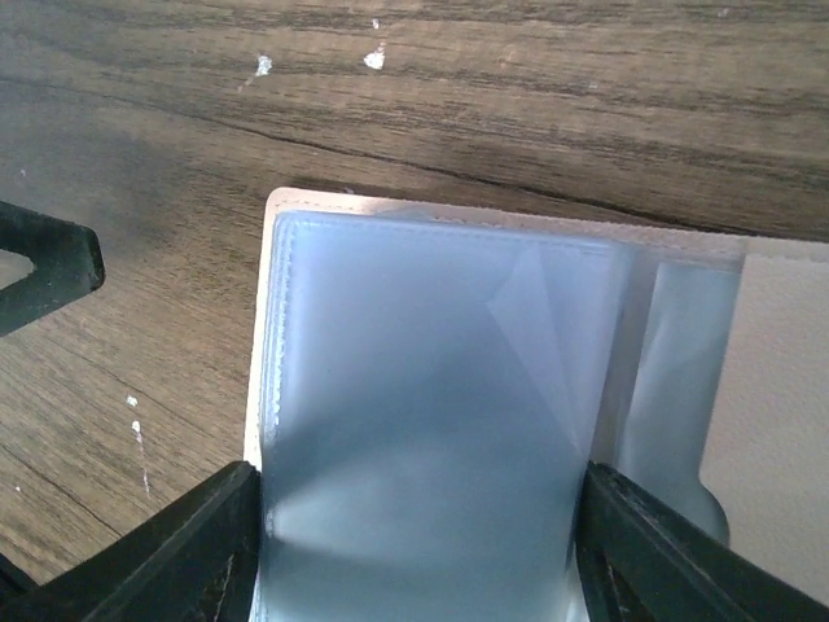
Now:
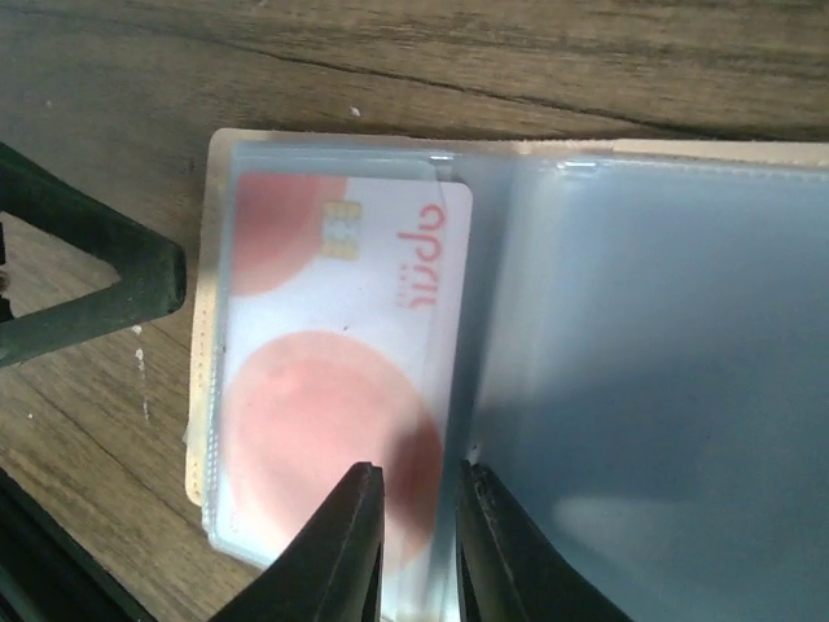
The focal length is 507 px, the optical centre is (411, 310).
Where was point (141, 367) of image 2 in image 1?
[139, 439]
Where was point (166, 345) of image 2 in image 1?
[165, 417]
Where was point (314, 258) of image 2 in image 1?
moved
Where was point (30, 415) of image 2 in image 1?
[17, 487]
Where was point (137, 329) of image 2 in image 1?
[133, 401]
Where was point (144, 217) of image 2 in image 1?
[134, 289]
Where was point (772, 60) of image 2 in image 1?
[749, 161]
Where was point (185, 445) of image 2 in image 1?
hidden
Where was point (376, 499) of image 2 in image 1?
moved
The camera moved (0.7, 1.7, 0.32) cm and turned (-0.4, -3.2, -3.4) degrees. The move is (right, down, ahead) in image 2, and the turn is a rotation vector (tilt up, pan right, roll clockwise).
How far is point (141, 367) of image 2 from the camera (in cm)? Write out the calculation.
Same point in image 1: (139, 439)
Lens distortion: small
Corrected for the turn = (139, 439) rotated by (0.4, 3.2, 3.4) degrees = (168, 417)
Shift in y = 417 - 367 = 50 px
Pixels from centre = 417 - 310 = 107 px
Depth = (focal length * move down - pixels from centre * move ahead) / shift = (507 * 1.7 - 107 * 0.32) / 50 = (861.9 - 34.24) / 50 = 827.66 / 50 = 16.6 cm
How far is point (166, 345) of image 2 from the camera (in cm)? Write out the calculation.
Same point in image 1: (165, 417)
Lens distortion: small
Corrected for the turn = (165, 417) rotated by (0.4, 3.2, 3.4) degrees = (194, 397)
Shift in y = 397 - 345 = 52 px
Pixels from centre = 397 - 310 = 87 px
Depth = (focal length * move down - pixels from centre * move ahead) / shift = (507 * 1.7 - 87 * 0.32) / 52 = (861.9 - 27.84) / 52 = 834.06 / 52 = 16.0 cm
